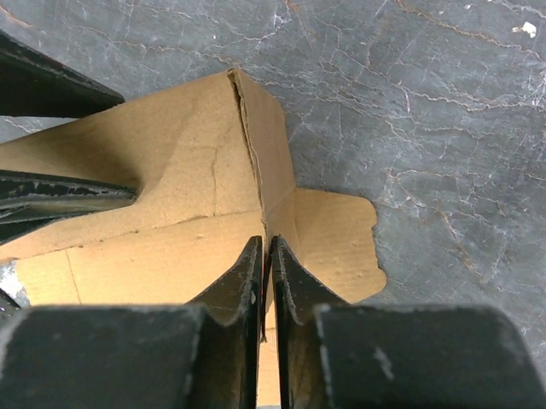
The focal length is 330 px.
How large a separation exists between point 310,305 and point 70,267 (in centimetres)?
21.3

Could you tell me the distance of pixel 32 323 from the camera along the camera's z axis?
0.033 m

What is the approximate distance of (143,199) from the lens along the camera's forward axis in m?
0.131

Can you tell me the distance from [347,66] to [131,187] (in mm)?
133

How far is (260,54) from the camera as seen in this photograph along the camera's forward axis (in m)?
0.195

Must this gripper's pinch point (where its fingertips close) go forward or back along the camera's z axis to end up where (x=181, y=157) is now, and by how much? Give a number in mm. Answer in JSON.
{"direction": "back", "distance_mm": 27}

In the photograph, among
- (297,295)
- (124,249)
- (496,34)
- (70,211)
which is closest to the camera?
(297,295)

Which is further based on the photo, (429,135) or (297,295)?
(429,135)

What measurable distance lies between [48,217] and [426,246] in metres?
0.186

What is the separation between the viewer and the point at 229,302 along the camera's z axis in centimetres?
7.9

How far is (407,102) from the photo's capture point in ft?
0.600

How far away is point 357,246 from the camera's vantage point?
0.197 m

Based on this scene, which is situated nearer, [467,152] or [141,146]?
[141,146]

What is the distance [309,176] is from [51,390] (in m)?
0.179

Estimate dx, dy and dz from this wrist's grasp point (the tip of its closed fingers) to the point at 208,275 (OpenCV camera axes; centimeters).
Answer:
(-3.7, 2.6, 5.8)

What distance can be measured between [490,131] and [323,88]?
0.093 meters

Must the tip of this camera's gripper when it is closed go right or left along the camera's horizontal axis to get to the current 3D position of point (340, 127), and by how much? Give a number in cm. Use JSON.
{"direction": "right", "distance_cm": 4.2}

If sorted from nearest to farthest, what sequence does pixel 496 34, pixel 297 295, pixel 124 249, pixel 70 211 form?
pixel 297 295, pixel 70 211, pixel 496 34, pixel 124 249

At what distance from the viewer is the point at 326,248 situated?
0.200 m

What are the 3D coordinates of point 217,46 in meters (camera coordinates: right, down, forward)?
(-0.033, -0.095, 0.199)

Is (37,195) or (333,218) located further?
(333,218)

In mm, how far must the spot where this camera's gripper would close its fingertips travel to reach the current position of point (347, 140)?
84

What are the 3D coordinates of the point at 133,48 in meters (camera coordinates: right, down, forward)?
(-0.088, -0.099, 0.210)

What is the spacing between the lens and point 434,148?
0.184 metres

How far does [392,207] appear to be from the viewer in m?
0.193

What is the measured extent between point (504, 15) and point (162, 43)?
19.0 centimetres

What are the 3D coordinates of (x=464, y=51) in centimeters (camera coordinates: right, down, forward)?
(10.2, -8.1, 17.4)
